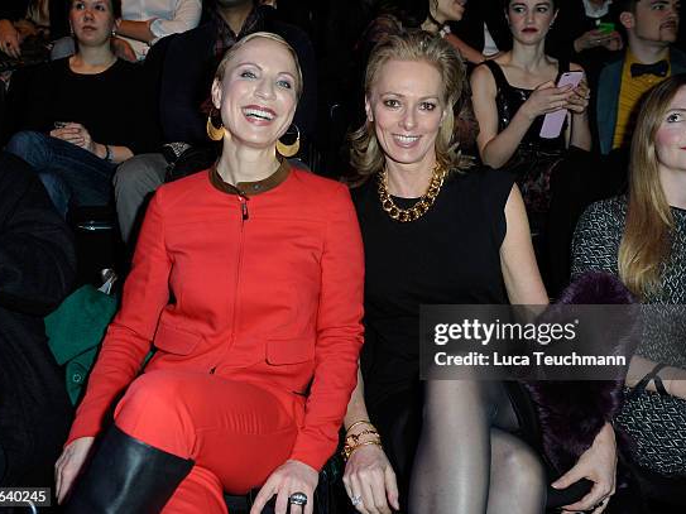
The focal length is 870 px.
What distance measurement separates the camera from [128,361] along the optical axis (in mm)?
2035

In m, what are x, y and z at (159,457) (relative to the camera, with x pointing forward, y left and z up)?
(1.59, 0.33, -0.36)

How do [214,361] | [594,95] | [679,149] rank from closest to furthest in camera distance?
[214,361] < [679,149] < [594,95]

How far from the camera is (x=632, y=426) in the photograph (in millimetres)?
2180

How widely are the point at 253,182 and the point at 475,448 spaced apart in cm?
80

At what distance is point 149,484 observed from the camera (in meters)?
1.58

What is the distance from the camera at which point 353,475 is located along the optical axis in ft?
6.31

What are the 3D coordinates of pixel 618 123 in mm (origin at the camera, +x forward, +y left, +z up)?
(3688, -1165, 567)

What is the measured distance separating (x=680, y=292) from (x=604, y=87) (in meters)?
1.71

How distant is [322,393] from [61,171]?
67.5 inches

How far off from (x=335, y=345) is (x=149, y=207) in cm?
56

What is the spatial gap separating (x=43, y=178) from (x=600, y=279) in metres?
1.96

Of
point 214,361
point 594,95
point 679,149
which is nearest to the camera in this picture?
point 214,361

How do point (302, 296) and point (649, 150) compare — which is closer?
point (302, 296)

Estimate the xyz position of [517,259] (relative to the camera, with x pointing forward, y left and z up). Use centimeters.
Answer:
(223, -45, -1)

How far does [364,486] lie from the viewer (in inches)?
74.9

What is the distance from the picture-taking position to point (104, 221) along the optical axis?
320cm

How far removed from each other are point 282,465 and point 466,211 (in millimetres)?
833

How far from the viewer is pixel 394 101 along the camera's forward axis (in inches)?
90.0

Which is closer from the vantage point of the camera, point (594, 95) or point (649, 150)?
point (649, 150)

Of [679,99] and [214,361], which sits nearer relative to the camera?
[214,361]

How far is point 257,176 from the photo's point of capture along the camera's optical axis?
82.5 inches

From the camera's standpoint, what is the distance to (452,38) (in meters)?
3.99
